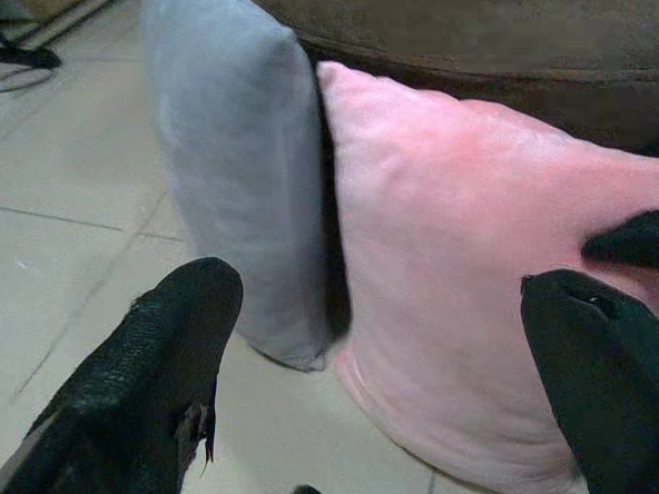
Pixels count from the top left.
- Where along the depth axis is point (376, 33), counting from the camera? Answer in a sentence.
- I'd say 13.3 inches.
- Camera-to-point (465, 262) range? Tell me briefly.
- 11.3 inches or so.
- How far does the camera sit from point (371, 6)? Tell me briefly.
- Close to 13.3 inches.
- Of the two, point (466, 223) and point (494, 89), which is closest to the camera? Answer in a sentence.
- The closer one is point (466, 223).
- How far is point (377, 230) from where the picture was taken? Tell me briefly.
- About 13.2 inches from the camera.
- Find the depth of point (471, 7). Answer in a sentence.
- Point (471, 7) sits about 11.8 inches away.
